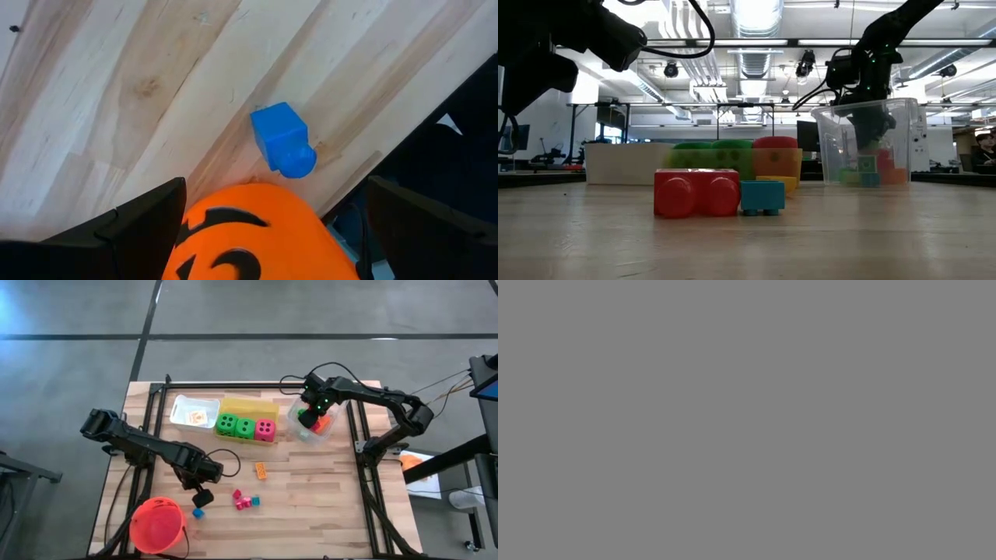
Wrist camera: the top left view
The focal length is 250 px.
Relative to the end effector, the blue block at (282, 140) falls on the right.
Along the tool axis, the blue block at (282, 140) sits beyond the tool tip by 0.06 m.
